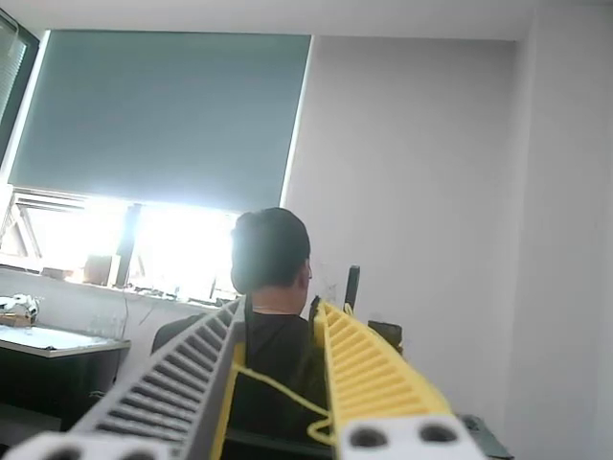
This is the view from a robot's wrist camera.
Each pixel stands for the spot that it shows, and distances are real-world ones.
Q: Give an estimate of the distance between the spot at (492, 138) and the spot at (556, 200). No need to be exact.
A: 0.4 metres.
Q: Give an estimate of the distance between the spot at (356, 56) and the spot at (112, 152). No need to be exact.
A: 1.4 metres.
Q: Give an estimate of the distance between the spot at (537, 166) and the spot at (198, 193). No need to be exact.
A: 1.5 metres.
Q: Range to the spot at (356, 56)? No need to be exact.
A: 2.1 metres.
Q: Can you tell me whether the spot at (537, 166) or the spot at (58, 165) is closer to the camera?
A: The spot at (537, 166).
Q: What's the difference between how far the spot at (492, 138) is and how far the spot at (556, 200) is from the camera? No need to be exact.
A: 0.3 metres.
